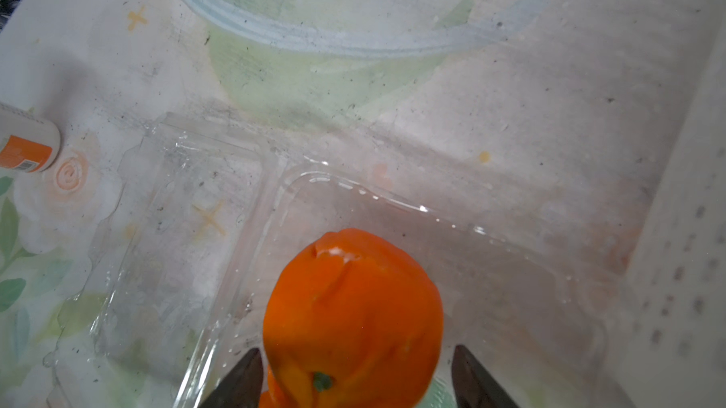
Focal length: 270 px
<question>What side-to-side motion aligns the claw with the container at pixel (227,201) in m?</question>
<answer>0.087m to the left.</answer>
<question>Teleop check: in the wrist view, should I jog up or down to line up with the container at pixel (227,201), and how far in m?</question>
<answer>0.008m up.</answer>
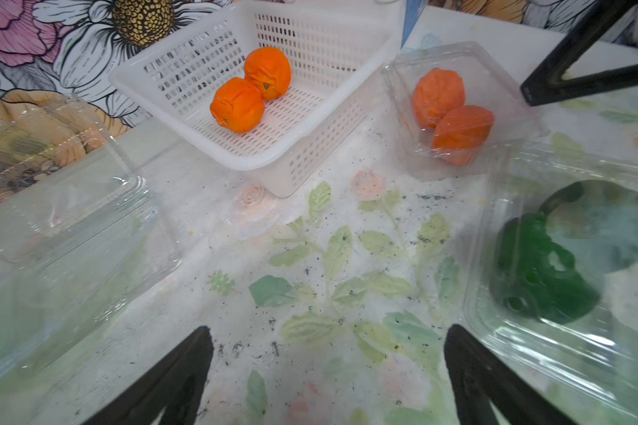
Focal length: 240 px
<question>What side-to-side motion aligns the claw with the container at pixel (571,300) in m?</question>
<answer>0.158m to the right.</answer>
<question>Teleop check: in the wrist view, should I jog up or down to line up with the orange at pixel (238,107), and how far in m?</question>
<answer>0.053m up.</answer>
